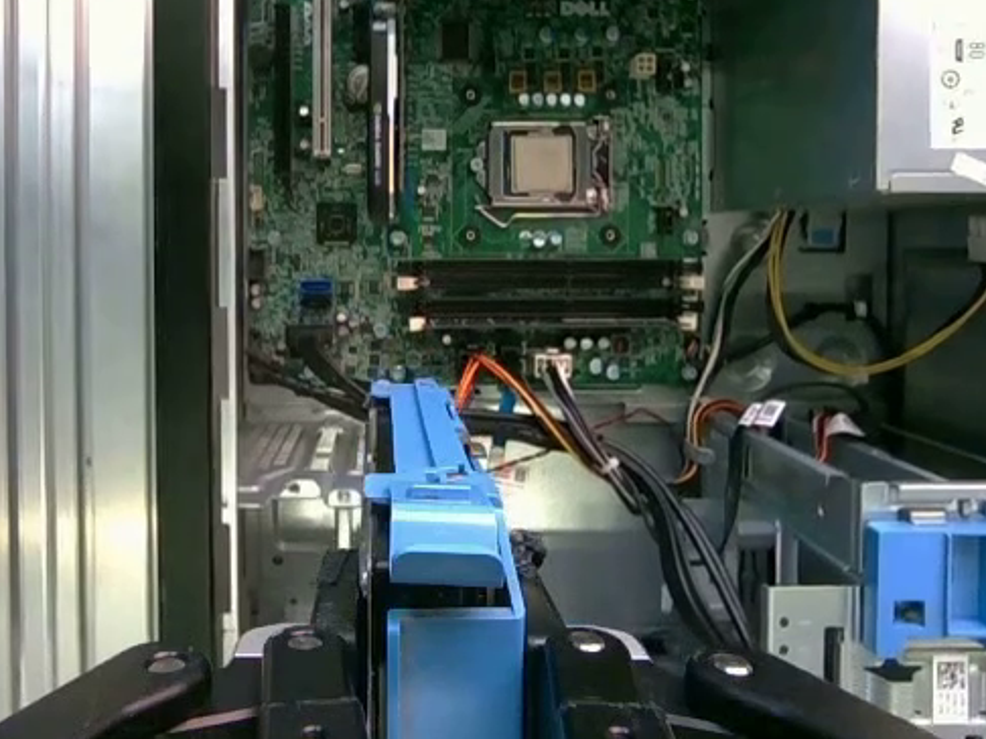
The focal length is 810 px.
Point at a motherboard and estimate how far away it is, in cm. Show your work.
Position in the image: (473, 145)
Opposite edges: (249, 153), (703, 165)
Span in the image = √((703 − 249)² + (165 − 153)²) = 454 px
Actual span ≈ 24.2 cm
Distance = focal length × actual span / span in the image = 810 × 24.2 / 454 = 43.2 cm
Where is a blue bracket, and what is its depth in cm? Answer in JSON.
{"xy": [455, 658], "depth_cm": 12.1}
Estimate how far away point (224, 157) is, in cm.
27.9
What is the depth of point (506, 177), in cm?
42.4
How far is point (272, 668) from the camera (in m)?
0.104
